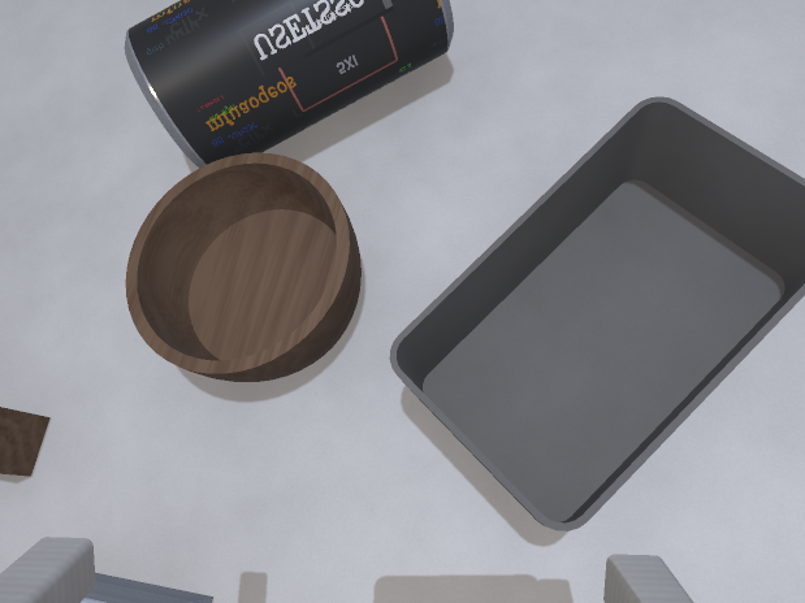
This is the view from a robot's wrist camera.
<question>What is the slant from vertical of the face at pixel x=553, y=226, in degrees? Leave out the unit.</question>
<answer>0</answer>
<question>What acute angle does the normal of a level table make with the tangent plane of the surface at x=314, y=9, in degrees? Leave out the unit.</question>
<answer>53</answer>
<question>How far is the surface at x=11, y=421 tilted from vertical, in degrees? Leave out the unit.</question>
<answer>0</answer>
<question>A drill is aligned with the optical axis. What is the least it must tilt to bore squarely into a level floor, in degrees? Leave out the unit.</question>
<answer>23</answer>
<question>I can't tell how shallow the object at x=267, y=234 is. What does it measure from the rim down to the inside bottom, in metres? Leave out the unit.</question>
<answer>0.030</answer>
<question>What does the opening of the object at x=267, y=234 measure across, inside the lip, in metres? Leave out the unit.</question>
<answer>0.079</answer>
